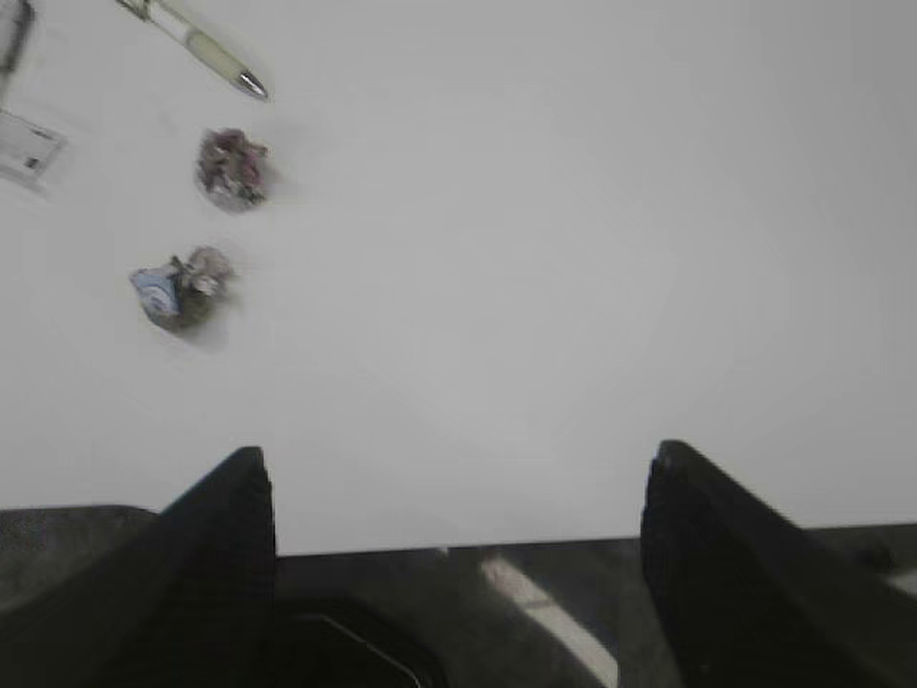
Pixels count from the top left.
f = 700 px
- Grasp planning: width of the paper ball at (231, 165)?
- Approximately 1.5 in
- How far off is the paper ball at (231, 165) from whoever took this picture?
- Approximately 12.6 in
